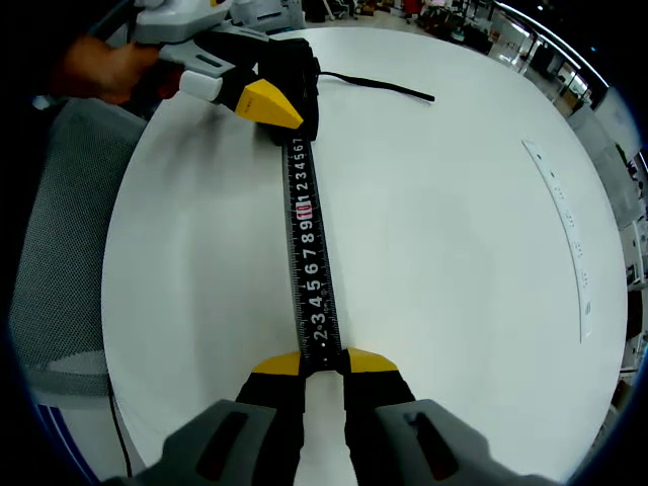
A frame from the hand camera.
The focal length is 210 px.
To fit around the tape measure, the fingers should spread 2.3cm.
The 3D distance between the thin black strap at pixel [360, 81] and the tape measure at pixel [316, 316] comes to 25.4cm.
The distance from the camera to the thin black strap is 19.4cm.
